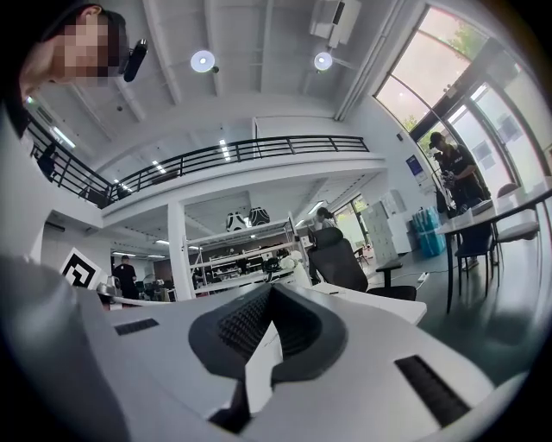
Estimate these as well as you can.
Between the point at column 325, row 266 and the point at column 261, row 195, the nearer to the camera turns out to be the point at column 325, row 266.
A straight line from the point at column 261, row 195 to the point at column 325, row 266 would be 9 feet long.
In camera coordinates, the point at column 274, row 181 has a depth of 8 feet.
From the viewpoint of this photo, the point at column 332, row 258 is 3 feet away.
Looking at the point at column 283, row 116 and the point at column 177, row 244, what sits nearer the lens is the point at column 177, row 244.
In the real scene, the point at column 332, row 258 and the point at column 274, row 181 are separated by 6 feet, point to point.
